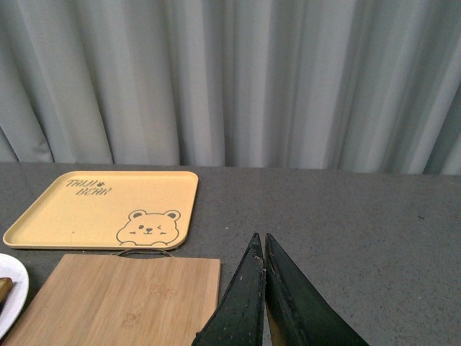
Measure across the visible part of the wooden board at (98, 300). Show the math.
Actual span ≈ 23.8 cm
Opposite edges: (33, 300), (217, 300)
Span in pixels = 217 − 33 = 184 px
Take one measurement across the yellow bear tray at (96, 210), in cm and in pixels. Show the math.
Actual span ≈ 30.9 cm
Opposite edges: (27, 209), (192, 210)
Span in pixels = √((192 − 27)² + (210 − 209)²) = 165 px
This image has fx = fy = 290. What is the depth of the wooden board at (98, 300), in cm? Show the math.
Depth = focal length × actual span / span in pixels = 290 × 23.8 / 184 = 37.5 cm
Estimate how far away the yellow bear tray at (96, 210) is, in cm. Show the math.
Depth = focal length × actual span / span in pixels = 290 × 30.9 / 165 = 54.3 cm
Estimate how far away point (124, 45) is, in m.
0.530
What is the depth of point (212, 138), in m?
0.651
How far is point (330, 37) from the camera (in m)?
0.534
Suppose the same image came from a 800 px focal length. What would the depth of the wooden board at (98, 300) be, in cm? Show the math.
Depth = focal length × actual span / span in pixels = 800 × 23.8 / 184 = 103.5 cm
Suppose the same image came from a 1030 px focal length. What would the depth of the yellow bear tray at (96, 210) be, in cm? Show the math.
Depth = focal length × actual span / span in pixels = 1030 × 30.9 / 165 = 192.9 cm
